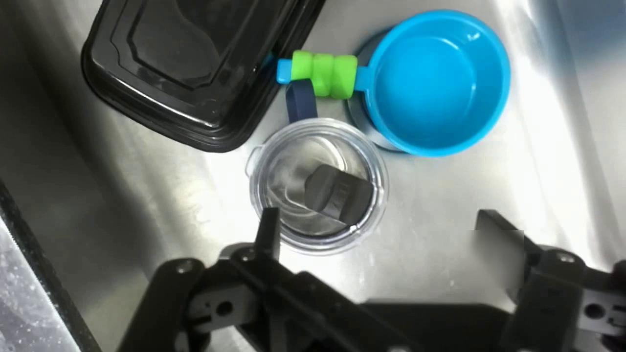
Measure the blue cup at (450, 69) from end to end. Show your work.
True size ≈ 12.1 cm
Edges: (384, 136), (491, 29)
Size in pixels = √((491 - 384)² + (136 - 29)²) = 151 px
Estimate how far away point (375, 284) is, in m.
0.35
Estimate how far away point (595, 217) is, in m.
0.34
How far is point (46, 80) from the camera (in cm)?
26.3
